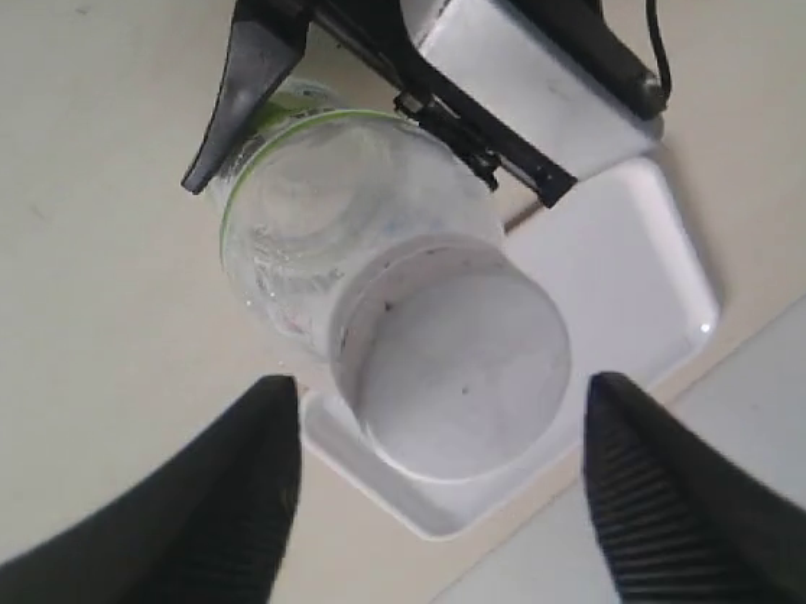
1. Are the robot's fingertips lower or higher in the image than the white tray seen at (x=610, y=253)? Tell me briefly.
In the image, the robot's fingertips appear lower than the white tray seen at (x=610, y=253).
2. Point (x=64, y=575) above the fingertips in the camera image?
No.
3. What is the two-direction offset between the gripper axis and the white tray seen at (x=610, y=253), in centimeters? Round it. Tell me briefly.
It's 11 centimeters right and 10 centimeters down.
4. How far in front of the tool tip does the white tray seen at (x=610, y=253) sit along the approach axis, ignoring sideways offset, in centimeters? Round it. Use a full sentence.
The along-axis distance from the fingertips to the white tray seen at (x=610, y=253) works out to 31 centimeters.
